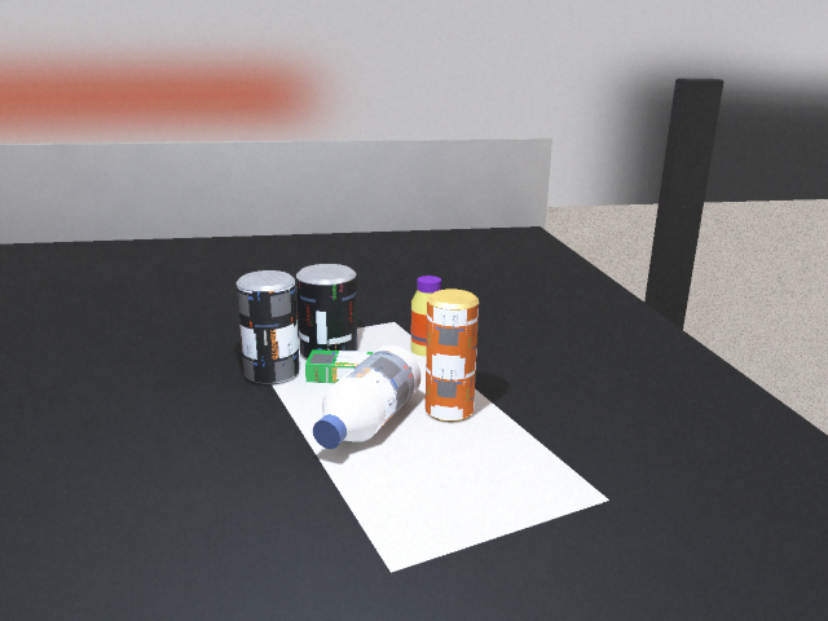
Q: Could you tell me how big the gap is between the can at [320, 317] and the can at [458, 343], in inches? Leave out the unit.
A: 6
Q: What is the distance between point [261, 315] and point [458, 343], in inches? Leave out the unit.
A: 9
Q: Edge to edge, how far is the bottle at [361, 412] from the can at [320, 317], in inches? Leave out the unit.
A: 3
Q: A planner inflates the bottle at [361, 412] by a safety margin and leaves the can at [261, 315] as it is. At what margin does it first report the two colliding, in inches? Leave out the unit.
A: 4
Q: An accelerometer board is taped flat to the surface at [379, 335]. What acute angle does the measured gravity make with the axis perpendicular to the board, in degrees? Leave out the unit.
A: 0
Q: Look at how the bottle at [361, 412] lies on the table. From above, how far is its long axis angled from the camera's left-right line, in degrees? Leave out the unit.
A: 66
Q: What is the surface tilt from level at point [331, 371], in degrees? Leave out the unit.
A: 89
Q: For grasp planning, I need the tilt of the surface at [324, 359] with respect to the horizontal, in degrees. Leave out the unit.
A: 2
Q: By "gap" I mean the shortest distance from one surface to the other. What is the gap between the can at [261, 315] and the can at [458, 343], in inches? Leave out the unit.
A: 7
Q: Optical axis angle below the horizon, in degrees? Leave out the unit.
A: 21
